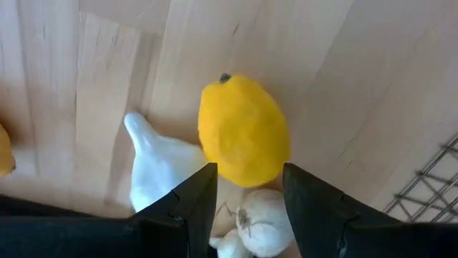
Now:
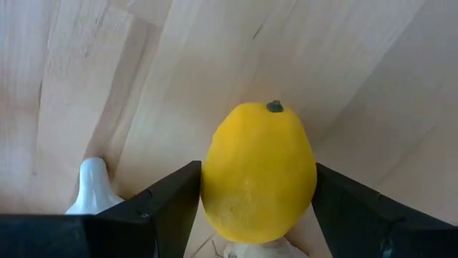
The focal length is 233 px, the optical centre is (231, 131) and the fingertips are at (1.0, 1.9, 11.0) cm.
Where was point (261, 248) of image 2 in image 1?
[262, 201]
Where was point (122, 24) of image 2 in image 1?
[132, 38]
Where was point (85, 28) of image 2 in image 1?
[105, 46]
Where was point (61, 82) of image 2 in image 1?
[91, 89]
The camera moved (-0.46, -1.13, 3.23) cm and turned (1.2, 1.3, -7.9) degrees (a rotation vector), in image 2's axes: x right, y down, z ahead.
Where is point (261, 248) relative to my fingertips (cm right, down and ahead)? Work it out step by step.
In image 1: (262, 201)
Lens distortion: small
Without the rotation = (262, 201) rotated by (-1.2, -1.3, 7.9) degrees = (247, 209)
Disparity in y = 209 − 248 = -39 px
Pixels from centre = 209 − 131 = 78 px
Depth = (focal length × move down − pixels from centre × move ahead) ÷ disparity = (233 × (-1.13) − 78 × 3.23) ÷ (-39) = (-263.29 − 251.94) ÷ (-39) = -515.23 ÷ (-39) = 13.2 cm
Right of the camera = (x − centre x) × depth ÷ focal length = (261 − 231) × 13.2 ÷ 233 = 1.7 cm
Down from the camera = (y − centre y) × depth ÷ focal length = (248 − 131) × 13.2 ÷ 233 = 6.6 cm
From the fingertips = (right, down, depth) − fingertips = (1.7, 6.6, 13.2) − (1.0, 1.9, 11.0) = (0.7, 4.7, 2.2) cm
Would the fingertips close on that exact spot? no
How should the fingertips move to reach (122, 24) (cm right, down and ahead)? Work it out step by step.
In image 1: (132, 38)
Lens distortion: small
Without the rotation = (132, 38) rotated by (-1.2, -1.3, 7.9) degrees = (140, 30)
Disparity in x = 140 − 122 = 18 px
Pixels from centre = 140 − 231 = -91 px
Depth = (focal length × move right − pixels from centre × move ahead) ÷ disparity = (233 × (-0.46) − (-91) × 3.23) ÷ 18 = (-107.18 − (-293.93)) ÷ 18 = 186.75 ÷ 18 = 10.4 cm
Right of the camera = (x − centre x) × depth ÷ focal length = (122 − 231) × 10.4 ÷ 233 = -4.9 cm
Down from the camera = (y − centre y) × depth ÷ focal length = (24 − 131) × 10.4 ÷ 233 = -4.8 cm
From the fingertips = (right, down, depth) − fingertips = (-4.9, -4.8, 10.4) − (1.0, 1.9, 11.0) = (-5.9, -6.7, -0.6) cm
Would the fingertips close on that exact spot? no
